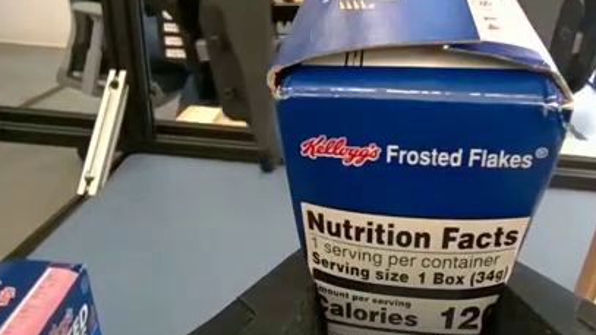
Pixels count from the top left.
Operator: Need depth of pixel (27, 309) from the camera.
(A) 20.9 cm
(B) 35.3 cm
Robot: A
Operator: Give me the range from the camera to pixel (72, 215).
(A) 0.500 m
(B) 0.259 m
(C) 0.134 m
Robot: A
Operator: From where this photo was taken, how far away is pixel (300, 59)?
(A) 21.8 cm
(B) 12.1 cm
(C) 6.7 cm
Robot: C
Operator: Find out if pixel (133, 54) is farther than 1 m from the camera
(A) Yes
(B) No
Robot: B
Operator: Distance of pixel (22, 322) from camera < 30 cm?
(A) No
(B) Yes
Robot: B
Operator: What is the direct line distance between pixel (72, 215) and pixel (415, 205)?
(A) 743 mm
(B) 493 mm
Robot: B
